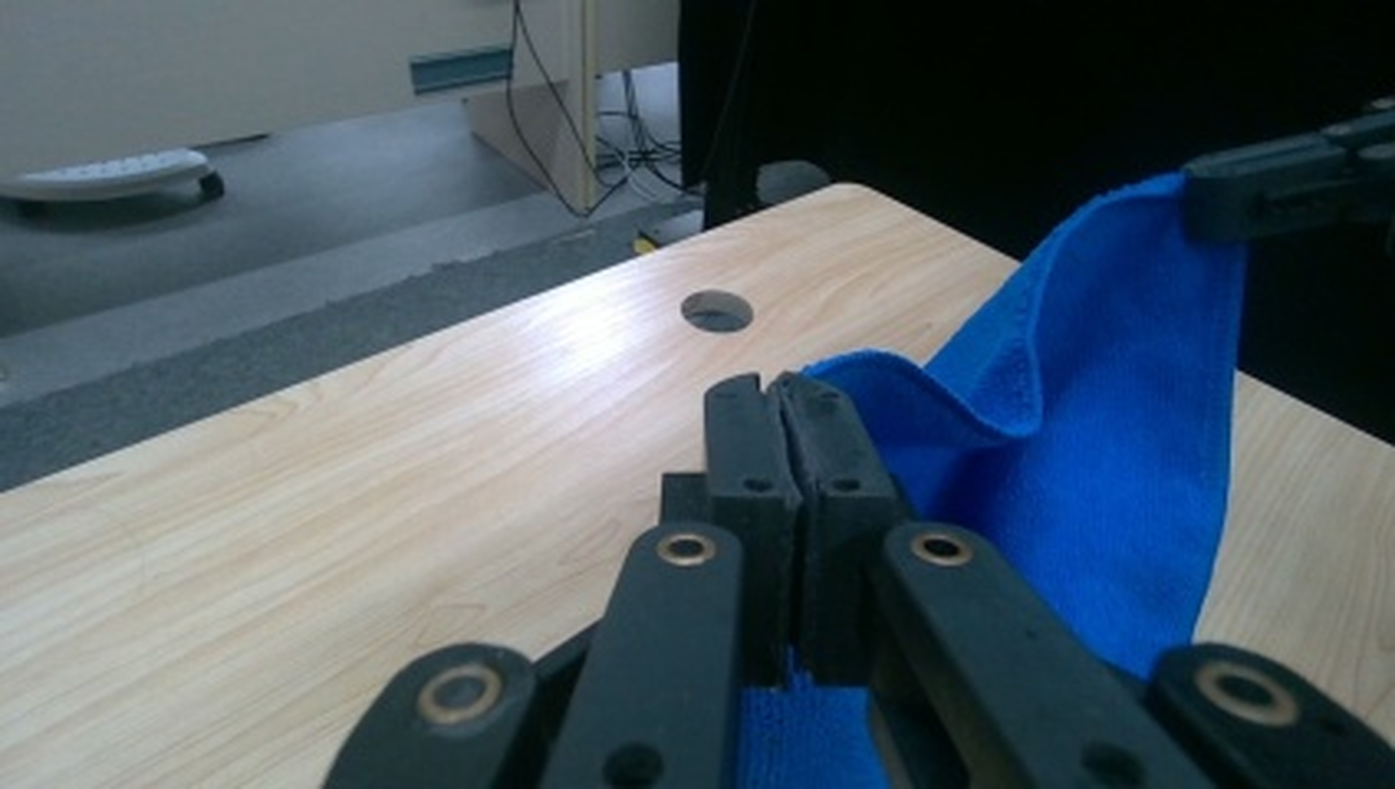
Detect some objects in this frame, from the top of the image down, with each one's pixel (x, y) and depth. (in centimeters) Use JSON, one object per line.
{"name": "black cable", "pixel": [741, 67], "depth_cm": 142.1}
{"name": "black cable", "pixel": [653, 152], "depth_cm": 195.8}
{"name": "office chair base", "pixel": [149, 172], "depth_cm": 150.6}

